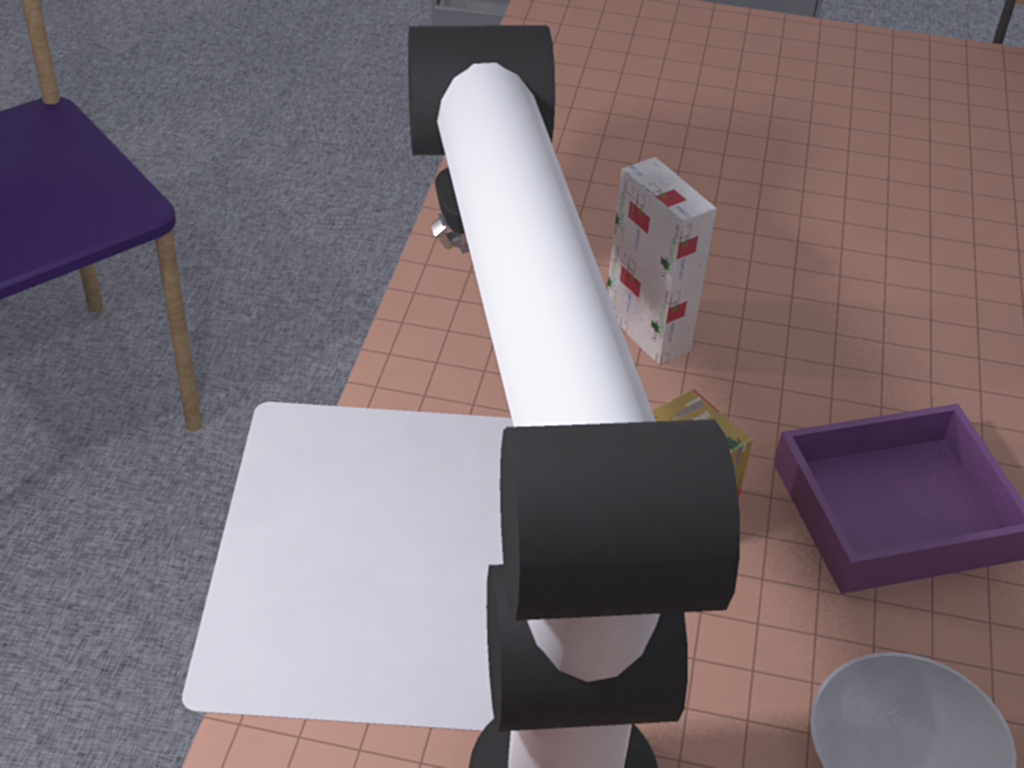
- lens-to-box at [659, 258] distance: 131 centimeters.
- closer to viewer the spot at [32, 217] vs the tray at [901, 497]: The tray at [901, 497].
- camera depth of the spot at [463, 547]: 121 centimeters.
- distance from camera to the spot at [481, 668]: 112 centimeters.
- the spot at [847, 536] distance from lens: 123 centimeters.
